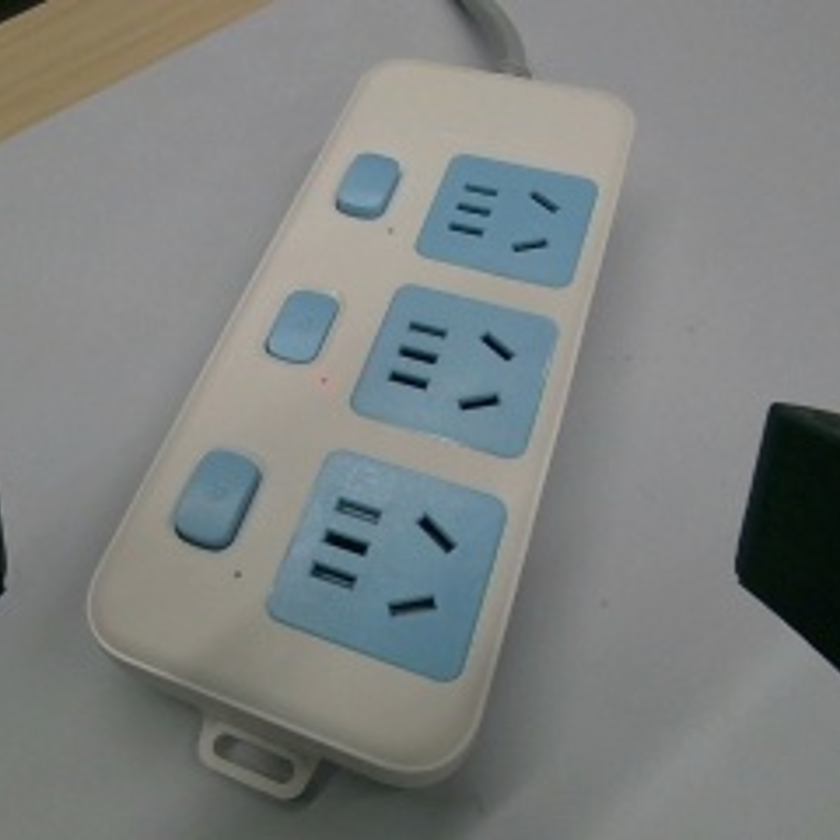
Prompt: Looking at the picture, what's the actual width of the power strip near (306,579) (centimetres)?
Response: Approximately 6.9 cm

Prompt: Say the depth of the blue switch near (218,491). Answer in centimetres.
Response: Approximately 14.0 cm

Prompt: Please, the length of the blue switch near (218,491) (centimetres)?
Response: Approximately 1.8 cm

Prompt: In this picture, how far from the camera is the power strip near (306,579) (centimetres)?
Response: Approximately 13.2 cm

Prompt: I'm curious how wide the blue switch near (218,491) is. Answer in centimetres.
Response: Approximately 1.3 cm

